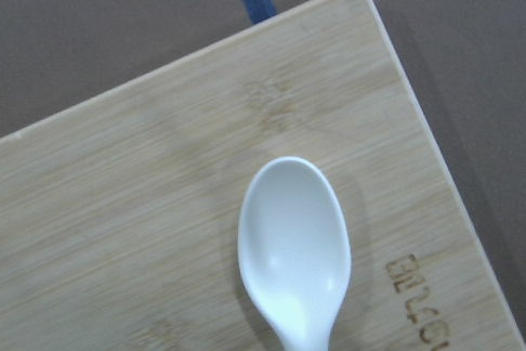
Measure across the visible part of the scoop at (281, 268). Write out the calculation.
Actual size ≈ 3.5 cm
Edge pixels: (239, 268), (351, 268)
Apparent size = 351 - 239 = 112 px
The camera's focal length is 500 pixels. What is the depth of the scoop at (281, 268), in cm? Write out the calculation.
Depth = focal length × actual size / apparent size = 500 × 3.5 / 112 = 15.6 cm
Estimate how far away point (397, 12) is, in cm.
18.4
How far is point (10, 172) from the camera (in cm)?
16.6
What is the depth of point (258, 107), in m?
0.168
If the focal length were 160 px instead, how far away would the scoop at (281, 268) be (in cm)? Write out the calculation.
Depth = focal length × actual size / apparent size = 160 × 3.5 / 112 = 5.0 cm
